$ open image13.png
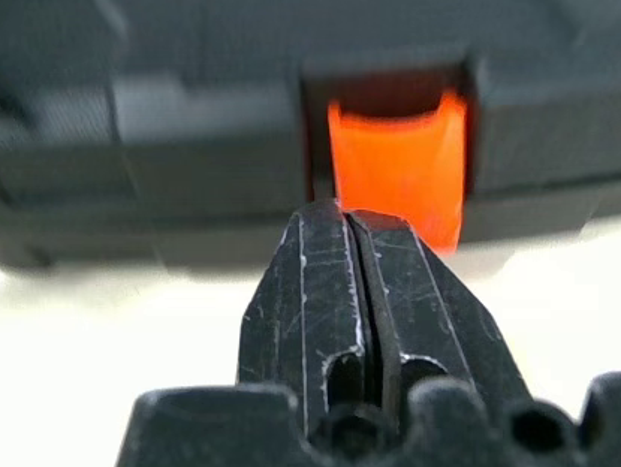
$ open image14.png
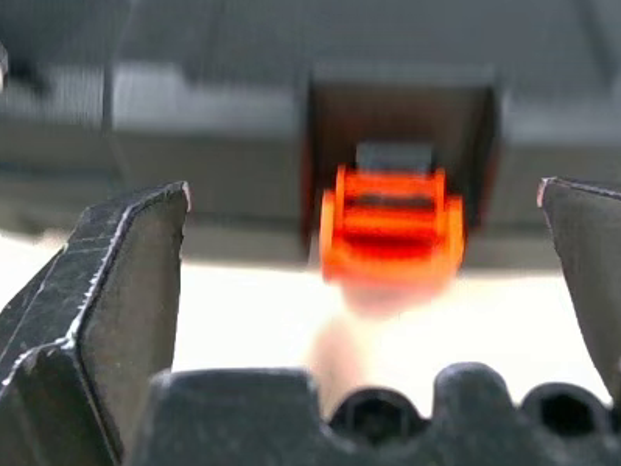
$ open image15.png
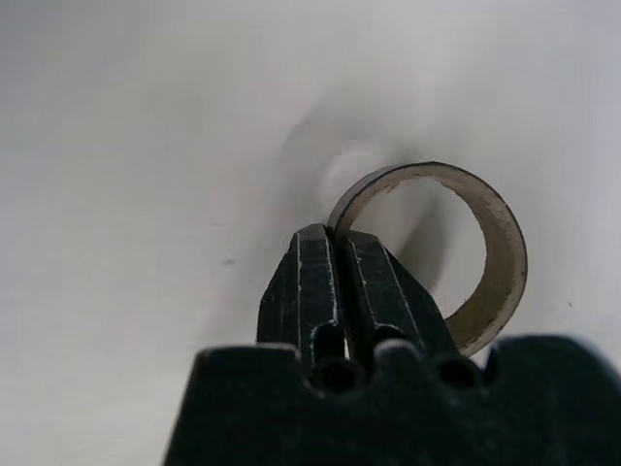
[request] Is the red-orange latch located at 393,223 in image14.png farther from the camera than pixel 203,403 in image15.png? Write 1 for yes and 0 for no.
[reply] 1
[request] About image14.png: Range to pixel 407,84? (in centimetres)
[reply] 12.6 cm.
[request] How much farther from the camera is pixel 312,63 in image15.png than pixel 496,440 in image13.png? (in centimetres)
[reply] 6.3 cm.
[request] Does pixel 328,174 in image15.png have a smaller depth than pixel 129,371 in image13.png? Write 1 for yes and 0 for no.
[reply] 1
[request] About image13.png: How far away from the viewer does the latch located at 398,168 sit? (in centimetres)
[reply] 11.8 cm.
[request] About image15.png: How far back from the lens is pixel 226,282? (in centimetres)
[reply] 10.2 cm.
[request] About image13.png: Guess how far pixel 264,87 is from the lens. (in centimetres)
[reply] 12.0 cm.
